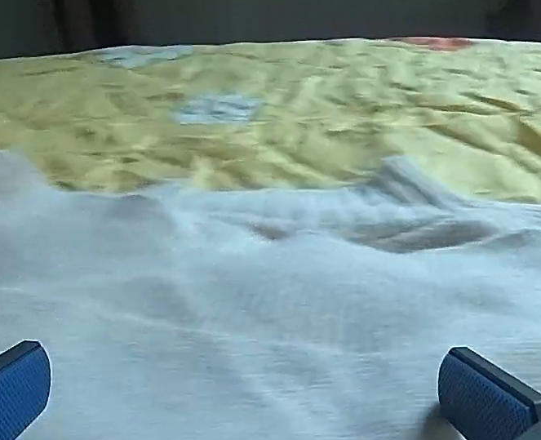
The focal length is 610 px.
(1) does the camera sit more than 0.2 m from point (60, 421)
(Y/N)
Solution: N
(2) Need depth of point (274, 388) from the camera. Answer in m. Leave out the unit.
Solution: 0.168
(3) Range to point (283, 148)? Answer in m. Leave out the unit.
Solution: 0.375
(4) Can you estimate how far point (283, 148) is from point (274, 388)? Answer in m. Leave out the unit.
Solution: 0.227
